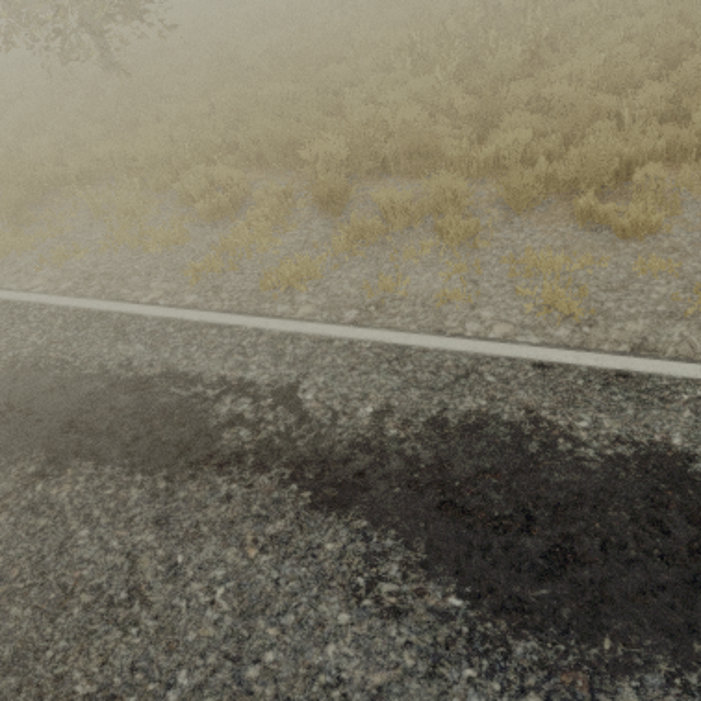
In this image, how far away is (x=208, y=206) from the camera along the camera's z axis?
320 inches

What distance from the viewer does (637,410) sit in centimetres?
385

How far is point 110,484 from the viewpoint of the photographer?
4.42 m

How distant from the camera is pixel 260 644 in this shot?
10.4 ft

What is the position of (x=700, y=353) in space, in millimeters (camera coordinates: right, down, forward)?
(2669, 25, 4313)

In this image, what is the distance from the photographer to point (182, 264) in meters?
7.45

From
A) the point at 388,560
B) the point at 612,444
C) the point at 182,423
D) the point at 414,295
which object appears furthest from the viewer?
the point at 414,295

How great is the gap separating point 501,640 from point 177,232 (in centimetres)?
682

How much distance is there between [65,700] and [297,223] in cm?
564

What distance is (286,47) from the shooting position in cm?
1450

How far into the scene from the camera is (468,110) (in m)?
8.40

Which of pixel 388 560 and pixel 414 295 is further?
pixel 414 295

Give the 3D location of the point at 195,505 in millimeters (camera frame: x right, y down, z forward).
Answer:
(-1028, 1053, 4073)

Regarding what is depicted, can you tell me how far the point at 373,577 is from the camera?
3.32 meters

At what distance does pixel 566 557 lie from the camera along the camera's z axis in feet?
10.3

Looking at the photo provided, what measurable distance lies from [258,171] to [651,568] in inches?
323

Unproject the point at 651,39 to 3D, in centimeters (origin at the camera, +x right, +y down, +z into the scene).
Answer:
(501, -512, 961)

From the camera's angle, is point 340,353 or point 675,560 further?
point 340,353

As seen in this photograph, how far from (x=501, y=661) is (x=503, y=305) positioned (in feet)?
10.8

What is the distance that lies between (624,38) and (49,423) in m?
10.9

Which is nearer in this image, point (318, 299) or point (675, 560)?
point (675, 560)

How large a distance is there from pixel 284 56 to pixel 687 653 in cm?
1449

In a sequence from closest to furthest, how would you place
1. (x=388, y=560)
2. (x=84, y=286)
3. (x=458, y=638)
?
(x=458, y=638), (x=388, y=560), (x=84, y=286)
